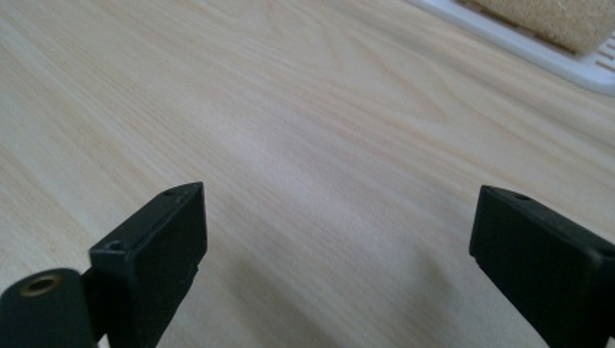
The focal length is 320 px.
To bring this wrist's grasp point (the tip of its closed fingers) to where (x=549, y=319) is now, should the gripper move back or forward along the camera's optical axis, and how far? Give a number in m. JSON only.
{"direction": "back", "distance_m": 0.045}

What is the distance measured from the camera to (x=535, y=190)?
12.6cm

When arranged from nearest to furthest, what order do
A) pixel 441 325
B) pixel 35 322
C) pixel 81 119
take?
pixel 35 322 → pixel 441 325 → pixel 81 119

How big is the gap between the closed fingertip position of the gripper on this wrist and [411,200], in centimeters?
3.4

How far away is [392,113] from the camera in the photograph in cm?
14.4

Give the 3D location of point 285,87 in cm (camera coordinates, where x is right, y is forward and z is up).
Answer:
(-1.0, 15.1, 4.2)

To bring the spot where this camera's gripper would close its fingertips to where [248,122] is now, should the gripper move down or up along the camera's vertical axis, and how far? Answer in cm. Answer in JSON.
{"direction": "up", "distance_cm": 3.2}

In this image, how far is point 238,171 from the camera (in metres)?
0.13

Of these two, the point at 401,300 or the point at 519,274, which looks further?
the point at 401,300

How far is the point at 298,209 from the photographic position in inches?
4.78

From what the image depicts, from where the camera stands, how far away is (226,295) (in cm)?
10.7

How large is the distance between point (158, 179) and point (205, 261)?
41mm

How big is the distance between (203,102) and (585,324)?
147 millimetres

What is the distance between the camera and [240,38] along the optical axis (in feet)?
0.55

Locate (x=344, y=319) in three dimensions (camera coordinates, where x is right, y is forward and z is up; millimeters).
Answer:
(13, 103, -48)

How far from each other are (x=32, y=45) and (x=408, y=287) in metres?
0.21

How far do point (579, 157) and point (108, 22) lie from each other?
0.24m

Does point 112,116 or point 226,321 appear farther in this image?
point 112,116

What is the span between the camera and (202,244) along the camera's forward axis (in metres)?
0.09

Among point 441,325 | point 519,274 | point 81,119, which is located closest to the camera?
point 519,274

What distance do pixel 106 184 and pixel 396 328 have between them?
12.1 centimetres

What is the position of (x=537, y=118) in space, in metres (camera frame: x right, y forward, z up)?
(0.106, 0.143, 0.026)

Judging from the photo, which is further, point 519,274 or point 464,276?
point 464,276

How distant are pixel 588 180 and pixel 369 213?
9.3 centimetres

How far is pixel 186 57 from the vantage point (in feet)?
0.53

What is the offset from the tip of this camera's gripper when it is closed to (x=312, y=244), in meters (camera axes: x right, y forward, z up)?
(-0.007, 0.003, -0.017)

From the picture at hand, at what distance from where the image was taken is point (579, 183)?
128 mm
